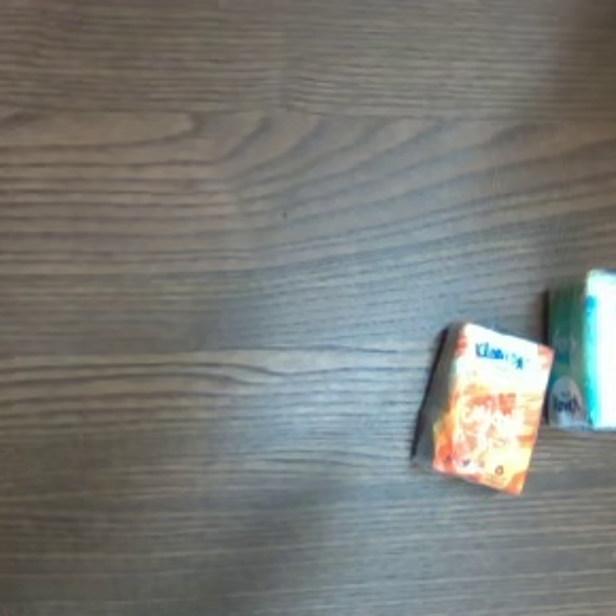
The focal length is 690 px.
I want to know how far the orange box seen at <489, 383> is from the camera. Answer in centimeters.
33.6
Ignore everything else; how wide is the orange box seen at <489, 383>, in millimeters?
55
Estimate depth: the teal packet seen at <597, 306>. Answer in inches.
12.7
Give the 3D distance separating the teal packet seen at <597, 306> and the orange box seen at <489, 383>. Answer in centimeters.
6.2
